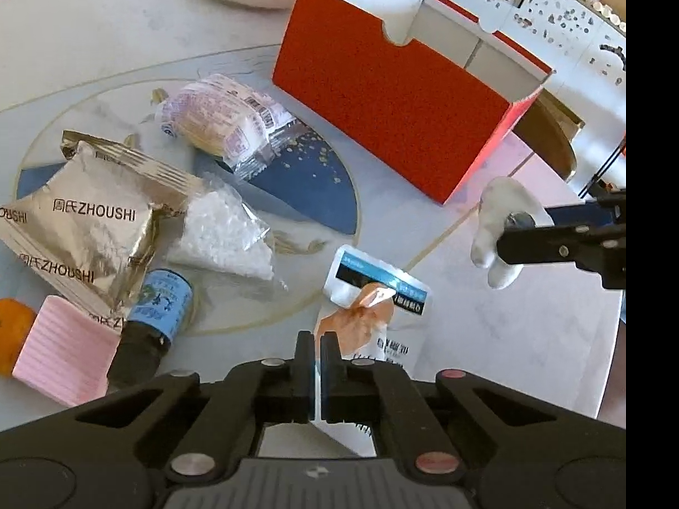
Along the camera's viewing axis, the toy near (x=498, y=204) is 20.7 centimeters out.
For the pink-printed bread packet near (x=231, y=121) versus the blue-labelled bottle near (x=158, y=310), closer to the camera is the blue-labelled bottle.
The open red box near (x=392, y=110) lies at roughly 32.5 centimeters from the camera.
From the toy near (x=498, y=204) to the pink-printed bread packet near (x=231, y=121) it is 17.3 centimeters.
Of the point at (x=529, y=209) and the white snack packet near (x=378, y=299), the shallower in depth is the point at (x=529, y=209).
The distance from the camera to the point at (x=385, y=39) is 29.5 centimeters.
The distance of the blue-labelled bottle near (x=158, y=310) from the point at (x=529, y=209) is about 19.5 centimeters.
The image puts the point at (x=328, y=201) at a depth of 30.2 centimeters.
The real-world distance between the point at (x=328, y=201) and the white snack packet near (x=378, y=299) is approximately 9.7 centimeters.
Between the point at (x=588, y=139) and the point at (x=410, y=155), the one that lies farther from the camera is the point at (x=588, y=139).
